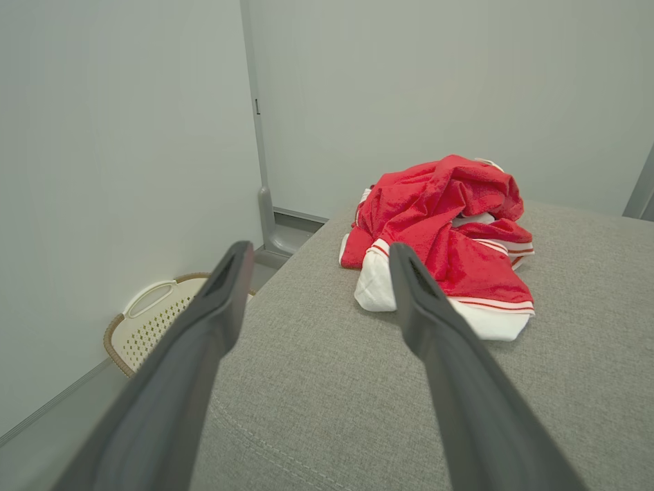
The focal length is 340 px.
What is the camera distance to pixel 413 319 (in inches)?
3.31

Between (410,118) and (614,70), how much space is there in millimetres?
390

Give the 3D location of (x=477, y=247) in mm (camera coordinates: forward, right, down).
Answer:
(325, 142, 2)

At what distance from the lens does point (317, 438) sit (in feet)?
0.807

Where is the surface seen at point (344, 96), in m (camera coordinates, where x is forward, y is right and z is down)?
(0.863, 0.045, -0.386)

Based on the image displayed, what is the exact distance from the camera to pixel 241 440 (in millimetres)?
253

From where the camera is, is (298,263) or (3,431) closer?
(298,263)

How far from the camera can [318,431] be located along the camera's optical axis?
0.814 ft

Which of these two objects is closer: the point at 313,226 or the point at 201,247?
the point at 201,247

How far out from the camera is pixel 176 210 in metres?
0.647

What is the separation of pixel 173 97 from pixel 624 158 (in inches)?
34.81

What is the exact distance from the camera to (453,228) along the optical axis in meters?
0.367

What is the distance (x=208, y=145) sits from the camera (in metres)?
0.671

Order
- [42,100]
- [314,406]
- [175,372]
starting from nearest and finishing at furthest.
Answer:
[175,372], [314,406], [42,100]

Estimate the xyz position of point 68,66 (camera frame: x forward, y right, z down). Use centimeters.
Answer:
(42.4, -35.3, -24.4)

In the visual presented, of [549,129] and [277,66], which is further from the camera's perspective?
[277,66]

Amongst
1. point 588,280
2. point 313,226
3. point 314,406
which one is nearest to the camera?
point 314,406

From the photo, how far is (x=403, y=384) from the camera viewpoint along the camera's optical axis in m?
0.266

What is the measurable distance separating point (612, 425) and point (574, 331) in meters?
0.080

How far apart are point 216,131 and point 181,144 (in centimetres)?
8.9

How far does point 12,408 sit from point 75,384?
94 mm

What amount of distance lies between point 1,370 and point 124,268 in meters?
0.224

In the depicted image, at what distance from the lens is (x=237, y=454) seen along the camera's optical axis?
0.247 meters
